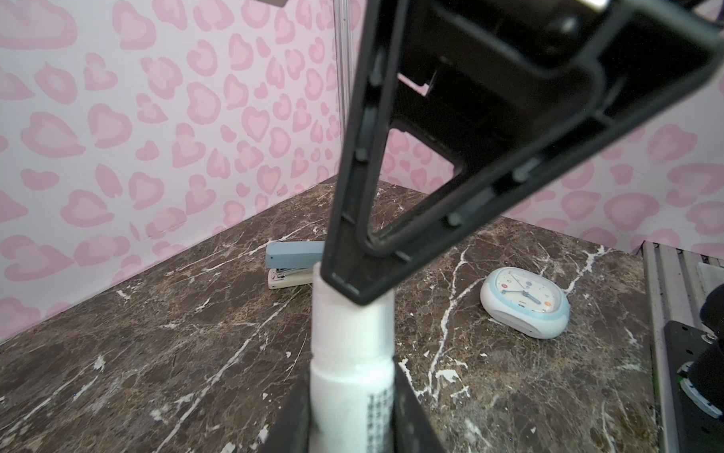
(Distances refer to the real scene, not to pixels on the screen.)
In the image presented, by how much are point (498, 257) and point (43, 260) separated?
0.761 metres

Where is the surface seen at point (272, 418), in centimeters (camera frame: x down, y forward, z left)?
(19.5, 28.6, 9.7)

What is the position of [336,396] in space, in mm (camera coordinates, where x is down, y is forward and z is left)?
(41, 68, 7)

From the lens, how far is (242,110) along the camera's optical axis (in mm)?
588

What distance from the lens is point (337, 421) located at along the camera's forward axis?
69mm

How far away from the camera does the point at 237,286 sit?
0.449 m

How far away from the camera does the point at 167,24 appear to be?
0.448m

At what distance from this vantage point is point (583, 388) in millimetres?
312

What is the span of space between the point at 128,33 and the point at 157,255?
0.367 metres

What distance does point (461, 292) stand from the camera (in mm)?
429

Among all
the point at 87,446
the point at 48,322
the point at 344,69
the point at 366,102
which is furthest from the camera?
the point at 344,69

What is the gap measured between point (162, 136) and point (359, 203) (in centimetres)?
58.0

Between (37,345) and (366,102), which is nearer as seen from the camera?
(366,102)

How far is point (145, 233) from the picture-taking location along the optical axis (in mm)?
503

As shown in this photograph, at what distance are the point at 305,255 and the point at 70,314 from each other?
385 millimetres

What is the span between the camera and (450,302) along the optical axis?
0.413 meters

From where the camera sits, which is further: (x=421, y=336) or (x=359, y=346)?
(x=421, y=336)

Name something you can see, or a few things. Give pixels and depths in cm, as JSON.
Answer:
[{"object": "glue stick", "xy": [350, 340], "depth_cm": 6.9}]
